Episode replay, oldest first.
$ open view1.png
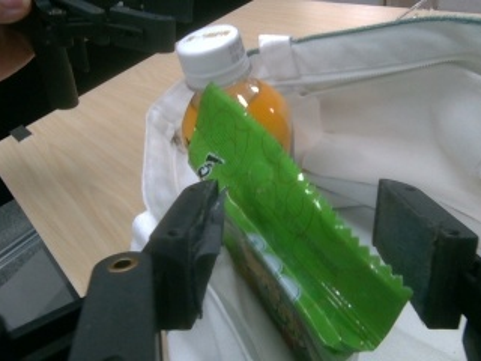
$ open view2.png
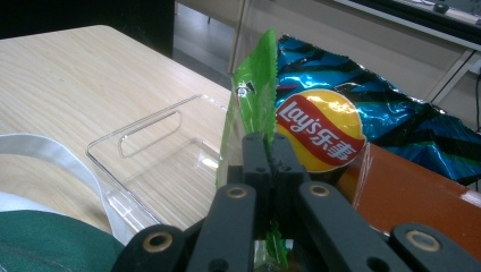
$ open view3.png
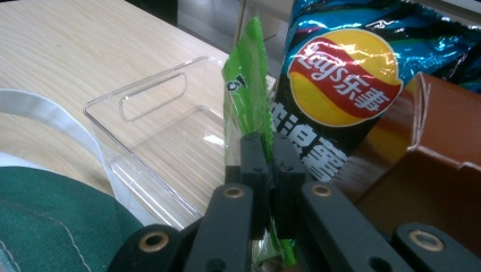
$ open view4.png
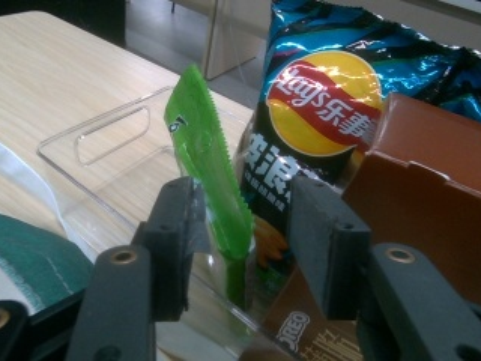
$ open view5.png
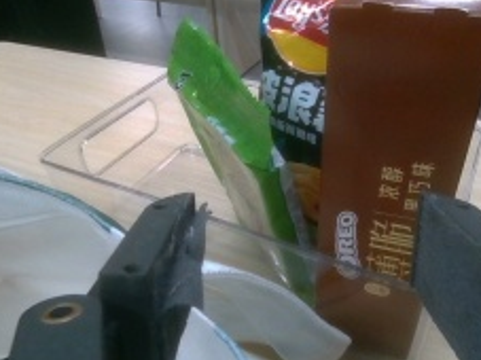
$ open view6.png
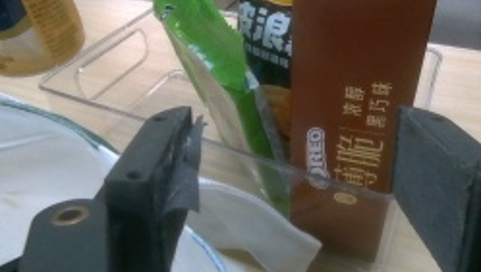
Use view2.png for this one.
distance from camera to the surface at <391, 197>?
approx. 8.5 centimeters
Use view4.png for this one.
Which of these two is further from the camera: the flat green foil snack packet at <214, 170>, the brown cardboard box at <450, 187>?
the flat green foil snack packet
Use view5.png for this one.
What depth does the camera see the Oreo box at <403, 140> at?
approx. 16.6 centimeters
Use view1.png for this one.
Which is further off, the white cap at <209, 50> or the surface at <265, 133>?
the white cap at <209, 50>
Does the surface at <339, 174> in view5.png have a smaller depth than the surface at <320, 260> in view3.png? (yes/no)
no
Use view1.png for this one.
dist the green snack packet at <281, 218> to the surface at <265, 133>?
approx. 2.5 centimeters
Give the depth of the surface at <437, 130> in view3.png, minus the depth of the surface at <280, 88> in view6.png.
-20.3 centimeters
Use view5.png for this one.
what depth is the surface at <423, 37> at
approx. 14.3 centimeters
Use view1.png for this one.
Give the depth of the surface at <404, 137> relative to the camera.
approx. 24.7 centimeters
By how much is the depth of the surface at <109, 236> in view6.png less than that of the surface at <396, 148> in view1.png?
19.4 centimeters
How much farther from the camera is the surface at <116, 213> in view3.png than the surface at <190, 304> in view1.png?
6.8 centimeters
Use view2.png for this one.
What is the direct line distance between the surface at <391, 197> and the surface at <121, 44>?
approx. 59.9 centimeters
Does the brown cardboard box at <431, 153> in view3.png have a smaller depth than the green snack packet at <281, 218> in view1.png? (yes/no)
yes
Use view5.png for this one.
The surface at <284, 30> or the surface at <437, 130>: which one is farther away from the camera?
the surface at <284, 30>
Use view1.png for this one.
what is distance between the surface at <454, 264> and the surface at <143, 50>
approx. 22.2 centimeters
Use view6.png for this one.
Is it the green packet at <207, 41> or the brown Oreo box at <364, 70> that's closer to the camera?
the brown Oreo box
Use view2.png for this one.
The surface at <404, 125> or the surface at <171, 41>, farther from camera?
the surface at <171, 41>
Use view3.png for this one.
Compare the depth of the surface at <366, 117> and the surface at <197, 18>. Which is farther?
the surface at <197, 18>
